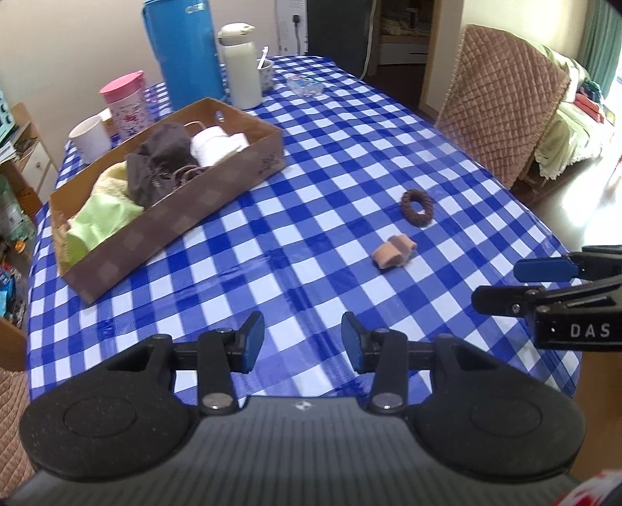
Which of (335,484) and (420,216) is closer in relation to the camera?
(335,484)

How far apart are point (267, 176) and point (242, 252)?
0.13 metres

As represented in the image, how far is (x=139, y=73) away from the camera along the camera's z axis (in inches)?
17.40

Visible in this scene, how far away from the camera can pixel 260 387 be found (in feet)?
0.78

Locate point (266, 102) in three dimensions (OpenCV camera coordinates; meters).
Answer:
(-0.080, -0.313, 0.572)

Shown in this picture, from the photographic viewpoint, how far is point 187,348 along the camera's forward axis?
0.302 feet

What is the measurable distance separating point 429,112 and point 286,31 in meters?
1.50

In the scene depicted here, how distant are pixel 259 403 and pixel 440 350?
0.06m

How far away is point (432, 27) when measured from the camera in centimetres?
150.2

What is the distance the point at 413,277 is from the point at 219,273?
216mm

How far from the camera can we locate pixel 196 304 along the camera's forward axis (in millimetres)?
292

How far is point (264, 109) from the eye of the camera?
550mm

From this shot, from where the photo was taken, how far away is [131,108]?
0.46 m

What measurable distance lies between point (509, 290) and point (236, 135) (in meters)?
0.40

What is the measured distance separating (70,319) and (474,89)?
48.40 inches

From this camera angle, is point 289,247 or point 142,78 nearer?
point 289,247

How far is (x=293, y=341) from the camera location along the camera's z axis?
0.870 ft

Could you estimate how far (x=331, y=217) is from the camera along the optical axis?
36.0cm

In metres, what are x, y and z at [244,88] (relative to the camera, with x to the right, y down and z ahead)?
(-0.118, -0.321, 0.519)

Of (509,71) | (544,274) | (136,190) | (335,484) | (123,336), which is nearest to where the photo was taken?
(335,484)

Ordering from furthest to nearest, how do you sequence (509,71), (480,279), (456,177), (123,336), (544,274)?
(509,71)
(456,177)
(480,279)
(123,336)
(544,274)

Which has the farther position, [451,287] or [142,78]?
[142,78]

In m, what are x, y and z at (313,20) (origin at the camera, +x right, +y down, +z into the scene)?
(0.040, -0.821, 0.818)
